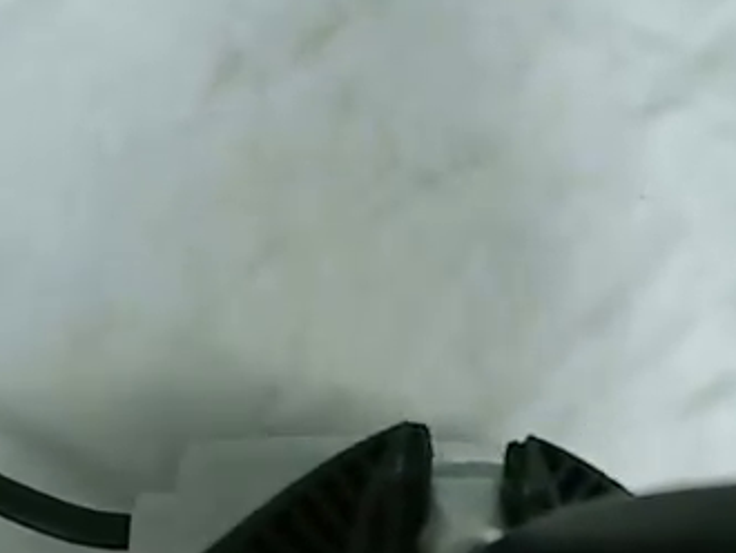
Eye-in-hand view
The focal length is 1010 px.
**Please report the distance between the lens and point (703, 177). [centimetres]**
17.7cm

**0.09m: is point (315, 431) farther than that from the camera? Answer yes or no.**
yes

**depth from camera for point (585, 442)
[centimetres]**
16.8cm

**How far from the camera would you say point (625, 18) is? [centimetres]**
18.6cm

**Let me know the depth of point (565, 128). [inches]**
7.2in

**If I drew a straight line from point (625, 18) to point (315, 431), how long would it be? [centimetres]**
9.4cm

